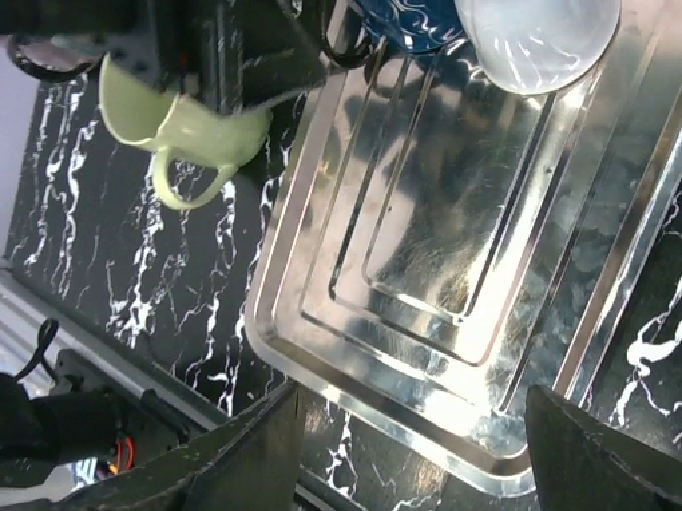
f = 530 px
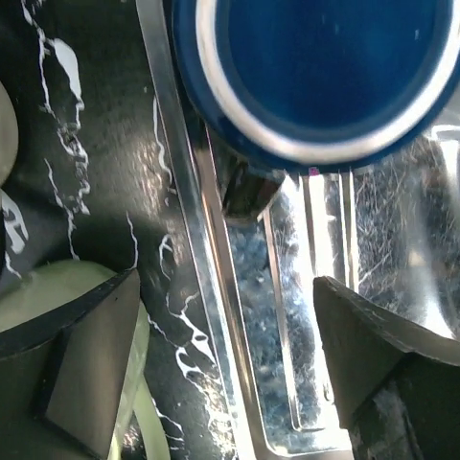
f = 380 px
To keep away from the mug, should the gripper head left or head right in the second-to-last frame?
right

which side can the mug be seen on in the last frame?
right

